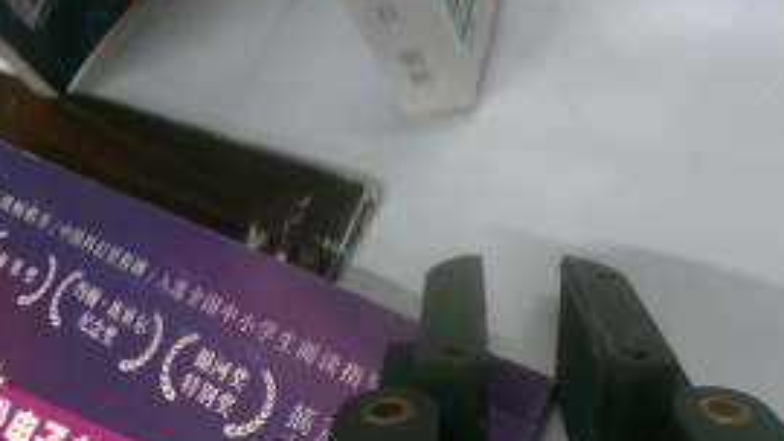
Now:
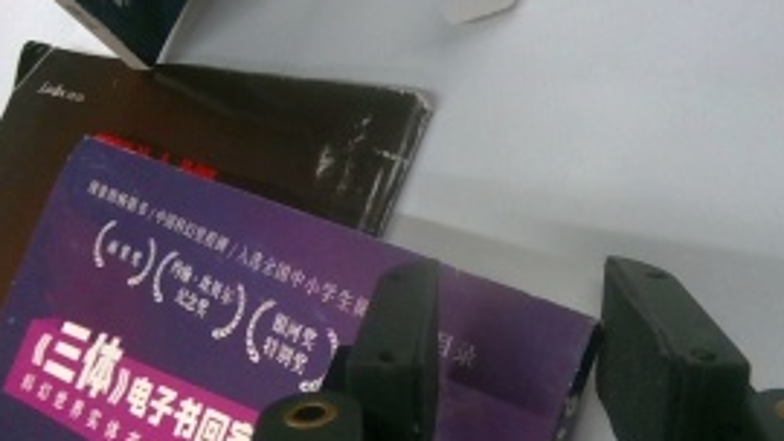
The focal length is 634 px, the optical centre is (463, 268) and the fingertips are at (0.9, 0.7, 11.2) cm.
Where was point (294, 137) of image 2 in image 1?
[225, 199]
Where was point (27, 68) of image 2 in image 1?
out of view
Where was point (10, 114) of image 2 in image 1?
out of view
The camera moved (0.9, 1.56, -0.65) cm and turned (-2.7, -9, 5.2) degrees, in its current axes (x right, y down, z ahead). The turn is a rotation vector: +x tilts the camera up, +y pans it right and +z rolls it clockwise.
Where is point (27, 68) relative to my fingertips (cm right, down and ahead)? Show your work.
Match in image 1: out of view, so can't triangulate
Depth ≈ 25.5 cm
Right of the camera ≈ -17.8 cm
Down from the camera ≈ -8.2 cm
Offset = (right, down, depth) - fingertips = (-17.8, -8.2, 25.5) - (0.9, 0.7, 11.2) = (-18.7, -8.9, 14.3) cm
Between the fingers? no
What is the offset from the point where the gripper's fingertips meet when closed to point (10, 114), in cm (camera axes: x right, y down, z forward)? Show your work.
Match in image 1: out of view, so can't triangulate
Depth ≈ 25.6 cm
Right of the camera ≈ -18.5 cm
Down from the camera ≈ -6.3 cm
Offset = (right, down, depth) - fingertips = (-18.5, -6.3, 25.6) - (0.9, 0.7, 11.2) = (-19.4, -7.0, 14.4) cm
Between the fingers? no
